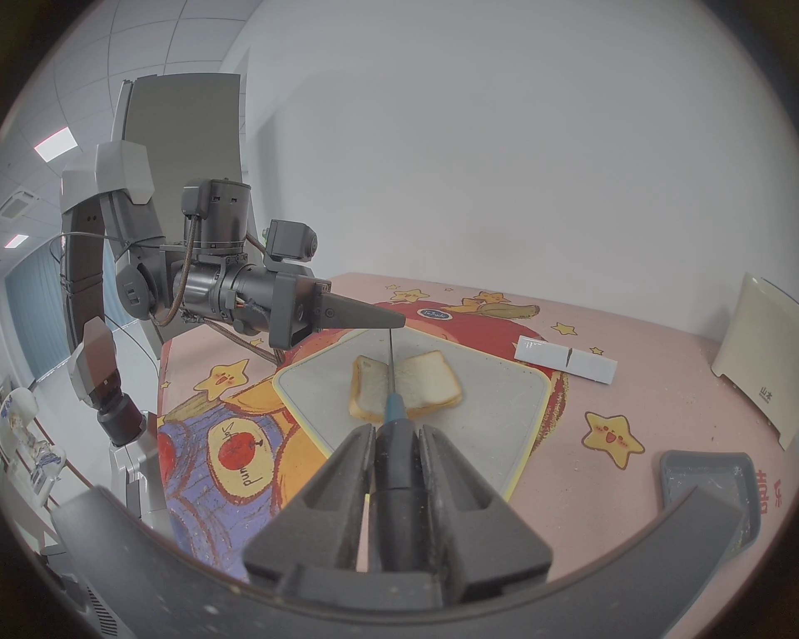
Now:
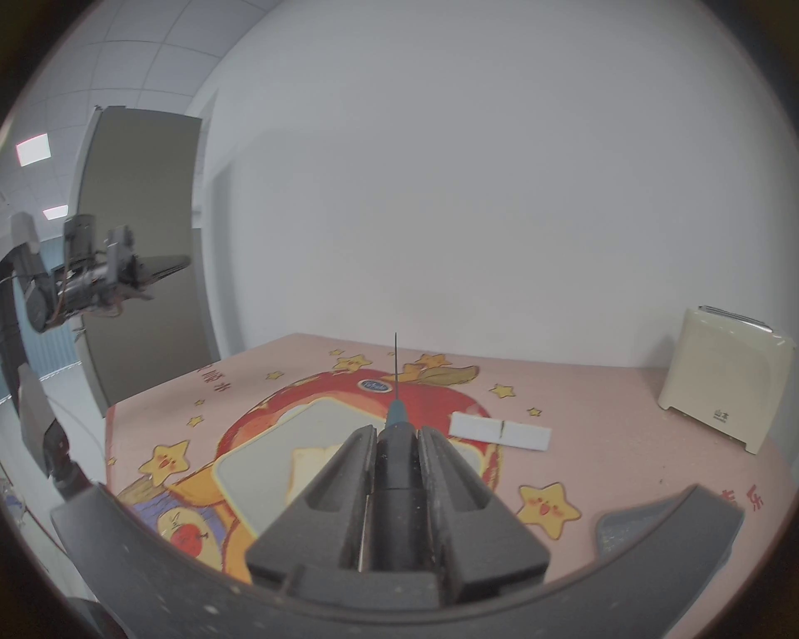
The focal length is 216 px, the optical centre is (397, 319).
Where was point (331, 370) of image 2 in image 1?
[389, 301]
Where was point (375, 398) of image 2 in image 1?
[436, 324]
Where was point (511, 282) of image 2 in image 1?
[577, 221]
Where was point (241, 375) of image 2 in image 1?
hidden
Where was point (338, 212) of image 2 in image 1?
[394, 148]
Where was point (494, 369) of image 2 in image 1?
[554, 310]
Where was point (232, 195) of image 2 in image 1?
[280, 144]
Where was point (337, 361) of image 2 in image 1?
[394, 293]
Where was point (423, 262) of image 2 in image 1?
[485, 197]
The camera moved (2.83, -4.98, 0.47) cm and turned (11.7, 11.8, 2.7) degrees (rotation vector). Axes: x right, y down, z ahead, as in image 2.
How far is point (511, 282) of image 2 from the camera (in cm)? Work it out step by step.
Match in image 1: (577, 221)
Lens distortion: too large to triangulate
Depth ≈ 39.5 cm
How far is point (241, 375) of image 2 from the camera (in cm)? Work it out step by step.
Match in image 1: hidden, so can't triangulate
Depth ≈ 40.8 cm
